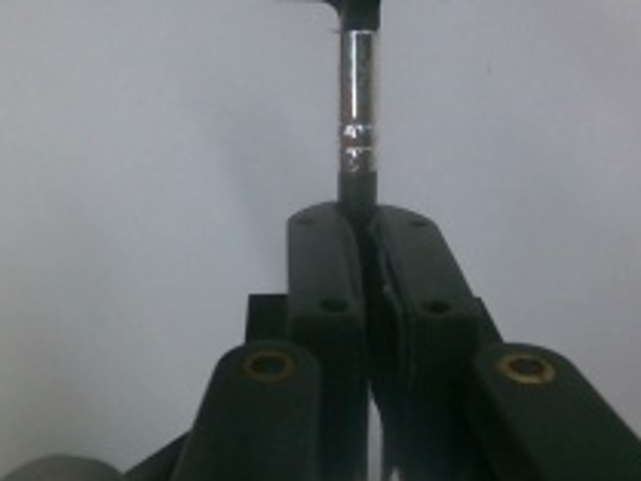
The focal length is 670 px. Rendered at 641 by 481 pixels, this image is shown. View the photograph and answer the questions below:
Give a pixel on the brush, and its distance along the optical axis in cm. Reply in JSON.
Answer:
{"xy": [354, 38], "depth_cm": 9.2}

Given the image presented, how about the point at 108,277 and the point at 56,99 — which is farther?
the point at 56,99

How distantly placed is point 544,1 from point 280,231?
0.105 m

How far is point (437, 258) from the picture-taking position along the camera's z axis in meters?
0.089

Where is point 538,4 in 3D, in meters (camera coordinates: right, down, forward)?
(0.065, -0.071, 0.199)

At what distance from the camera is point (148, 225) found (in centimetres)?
19.3

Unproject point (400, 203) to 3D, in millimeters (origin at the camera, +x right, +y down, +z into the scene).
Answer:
(22, -10, 186)

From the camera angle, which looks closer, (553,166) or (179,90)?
(553,166)

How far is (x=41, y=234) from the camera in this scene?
0.196m

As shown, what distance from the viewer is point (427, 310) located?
0.079 metres

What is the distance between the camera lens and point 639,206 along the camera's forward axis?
17.7 cm

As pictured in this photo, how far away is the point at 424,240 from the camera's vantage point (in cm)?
9.4

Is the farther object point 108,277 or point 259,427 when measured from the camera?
point 108,277

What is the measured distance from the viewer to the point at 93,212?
0.196m

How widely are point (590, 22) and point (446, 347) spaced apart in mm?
154

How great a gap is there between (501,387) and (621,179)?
0.130 meters

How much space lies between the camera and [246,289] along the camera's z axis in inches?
7.23

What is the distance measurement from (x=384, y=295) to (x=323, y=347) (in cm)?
1.5
